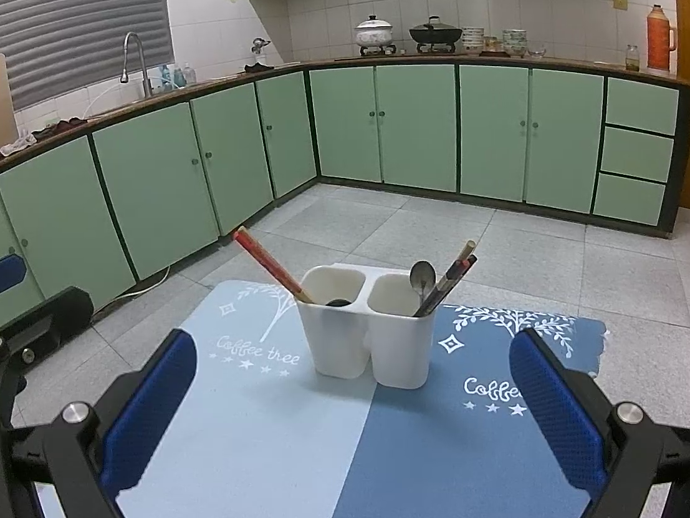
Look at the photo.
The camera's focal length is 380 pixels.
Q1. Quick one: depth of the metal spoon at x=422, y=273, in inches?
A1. Approximately 16.0in.

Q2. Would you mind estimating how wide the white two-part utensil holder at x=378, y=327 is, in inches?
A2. Approximately 5.6in.

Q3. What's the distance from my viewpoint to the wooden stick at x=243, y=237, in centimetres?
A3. Approximately 35.8cm.

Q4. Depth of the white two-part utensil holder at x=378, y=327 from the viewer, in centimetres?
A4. Approximately 38.1cm.

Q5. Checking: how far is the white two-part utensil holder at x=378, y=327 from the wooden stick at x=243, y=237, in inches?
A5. Approximately 6.4in.

